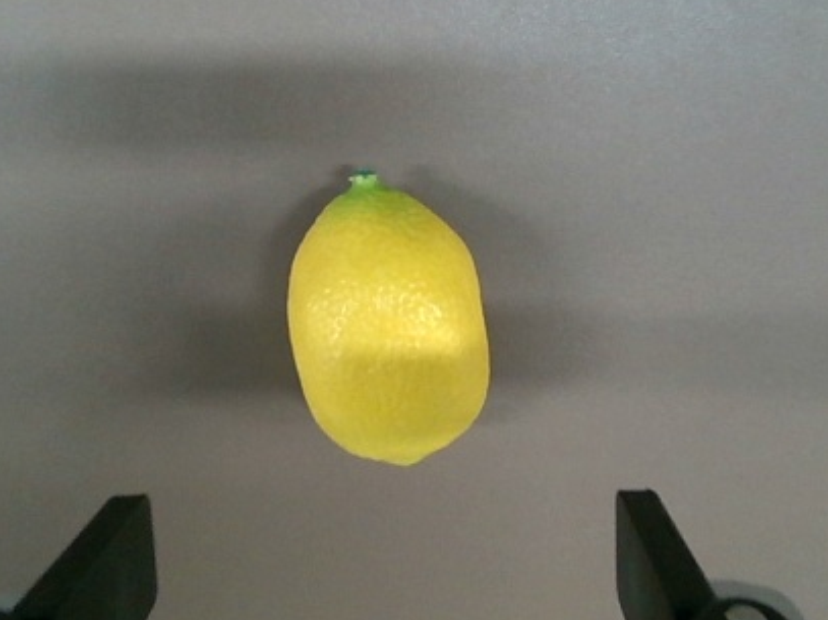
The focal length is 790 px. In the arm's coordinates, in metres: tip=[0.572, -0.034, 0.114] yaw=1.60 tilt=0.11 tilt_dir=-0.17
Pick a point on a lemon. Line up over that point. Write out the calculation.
Lemon: at (385, 303)
Where the gripper would land: (401, 382)
Offset right in the image ≈ -0.004 m
Offset up in the image ≈ 0.022 m
Image right, in the arm's axes = (cos(yaw), sin(yaw)) = (cos(1.60), sin(1.60)) = (-0.029, 1.000)
Image up, in the arm's axes = (-sin(yaw), cos(yaw)) = (-1.000, -0.029)
Move = offset right × image right + offset up × image up = -0.004 × (-0.029, 1.000) + 0.022 × (-1.000, -0.029) = (-0.022, -0.005) m
Goal = tip + move = (0.572, -0.034) + (-0.022, -0.005) = (0.550, -0.039) m
Length of the move = √((-0.022)² + (-0.005)²) = 0.023 m
Lined up already (within 0.02 m)? 0.023 ≥ 0.02, so no
